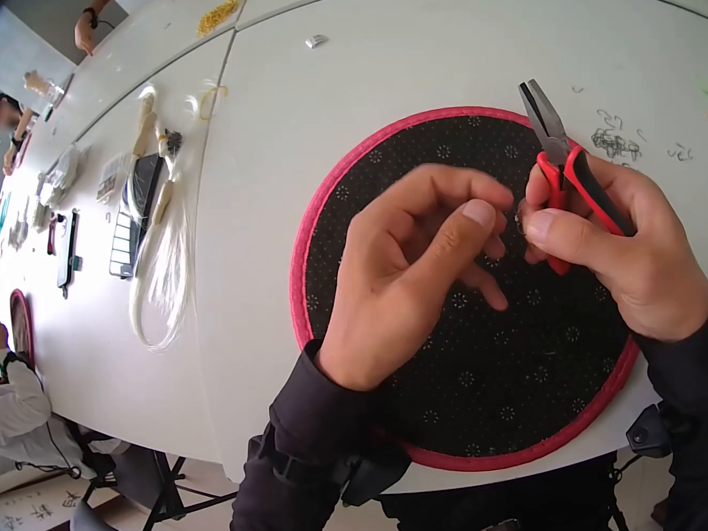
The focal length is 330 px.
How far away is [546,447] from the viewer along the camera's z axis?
0.621ft

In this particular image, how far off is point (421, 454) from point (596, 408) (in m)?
0.143

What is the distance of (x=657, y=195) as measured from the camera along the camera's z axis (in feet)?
0.348

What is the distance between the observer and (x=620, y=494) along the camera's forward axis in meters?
0.908

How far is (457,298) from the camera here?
0.232 meters

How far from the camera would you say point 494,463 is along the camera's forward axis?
0.651 ft

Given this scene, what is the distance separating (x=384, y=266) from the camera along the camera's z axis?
0.511 ft

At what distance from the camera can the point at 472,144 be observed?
0.248 metres

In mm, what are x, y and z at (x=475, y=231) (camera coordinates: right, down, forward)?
(57, -16, 146)

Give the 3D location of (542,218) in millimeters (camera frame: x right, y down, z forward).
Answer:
(89, -23, 136)

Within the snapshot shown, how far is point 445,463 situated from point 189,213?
35.2 cm

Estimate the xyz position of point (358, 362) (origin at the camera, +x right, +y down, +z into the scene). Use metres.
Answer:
(0.001, 0.047, 0.155)

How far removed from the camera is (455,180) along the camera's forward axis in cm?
15.5

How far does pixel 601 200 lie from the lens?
11.9cm

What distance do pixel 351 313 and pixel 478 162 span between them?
0.566 feet

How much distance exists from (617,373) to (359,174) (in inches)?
10.60

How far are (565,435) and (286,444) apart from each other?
0.668 feet
